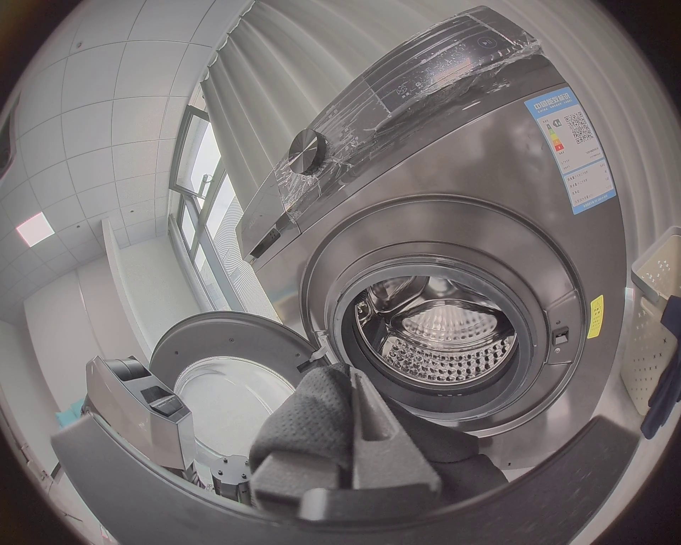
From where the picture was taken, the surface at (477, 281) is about 17cm away.
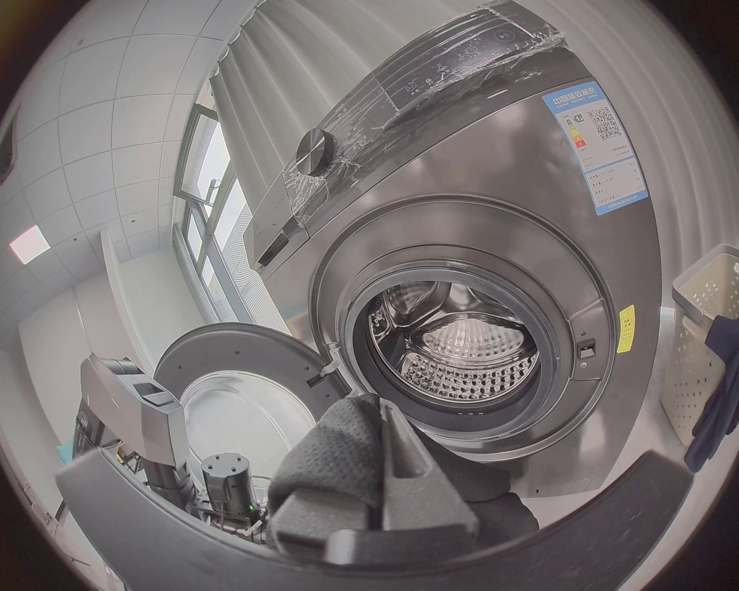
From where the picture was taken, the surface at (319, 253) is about 28cm away.
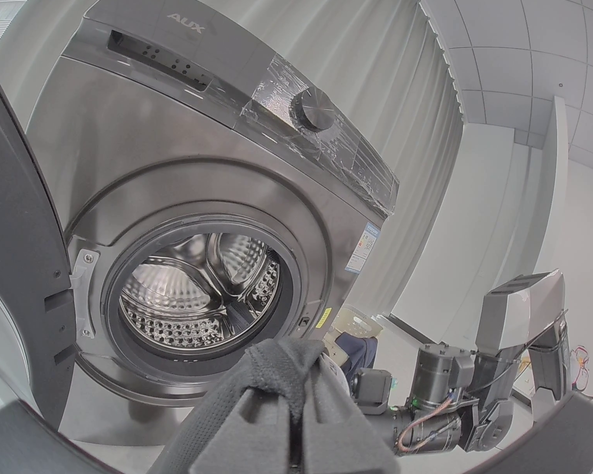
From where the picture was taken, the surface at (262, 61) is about 19cm away.
